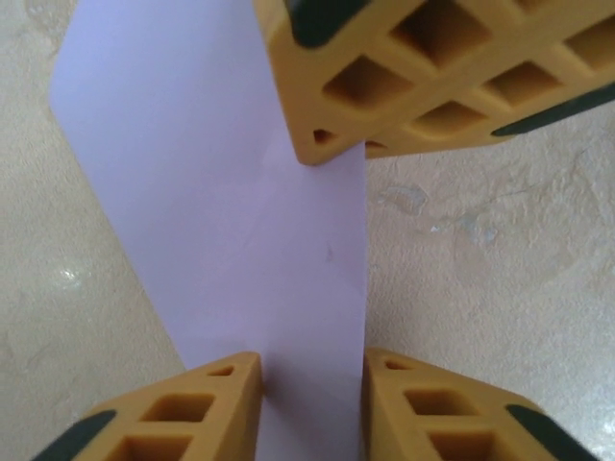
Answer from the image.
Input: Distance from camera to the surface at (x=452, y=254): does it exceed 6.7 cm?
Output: Yes.
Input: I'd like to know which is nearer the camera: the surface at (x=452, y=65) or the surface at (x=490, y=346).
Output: surface at (x=452, y=65)
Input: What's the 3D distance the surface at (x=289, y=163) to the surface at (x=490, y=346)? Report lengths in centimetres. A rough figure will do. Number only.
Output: 7
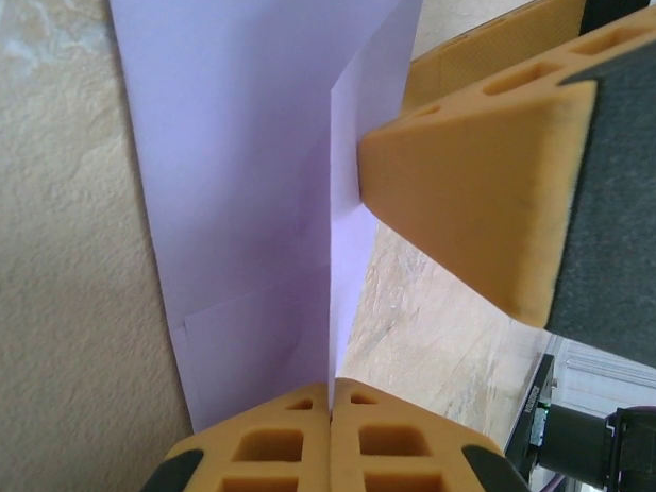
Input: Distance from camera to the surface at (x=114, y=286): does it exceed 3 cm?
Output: Yes.
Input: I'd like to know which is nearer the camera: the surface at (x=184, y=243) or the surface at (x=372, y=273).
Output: surface at (x=184, y=243)
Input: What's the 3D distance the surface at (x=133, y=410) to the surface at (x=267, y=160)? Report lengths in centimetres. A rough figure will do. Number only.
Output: 6
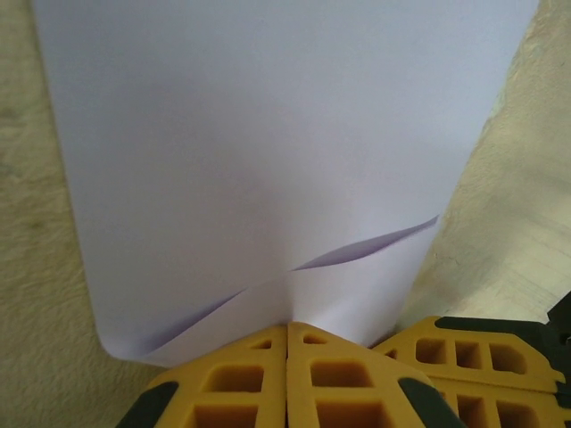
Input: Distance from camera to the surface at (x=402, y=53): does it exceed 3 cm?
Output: Yes.
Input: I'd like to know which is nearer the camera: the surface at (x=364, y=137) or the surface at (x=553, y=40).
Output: surface at (x=364, y=137)
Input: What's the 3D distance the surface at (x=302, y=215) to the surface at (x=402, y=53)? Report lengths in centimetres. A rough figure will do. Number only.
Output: 4
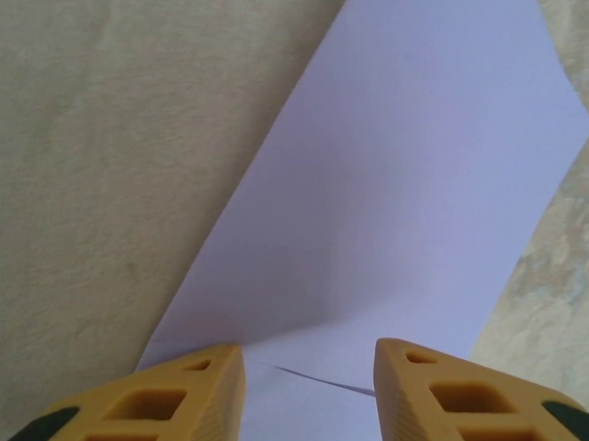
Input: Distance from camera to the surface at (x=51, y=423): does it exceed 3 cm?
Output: Yes.
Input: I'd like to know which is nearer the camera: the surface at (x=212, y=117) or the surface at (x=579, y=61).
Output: surface at (x=212, y=117)
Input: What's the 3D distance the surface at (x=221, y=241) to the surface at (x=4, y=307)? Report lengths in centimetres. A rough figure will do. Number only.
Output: 4
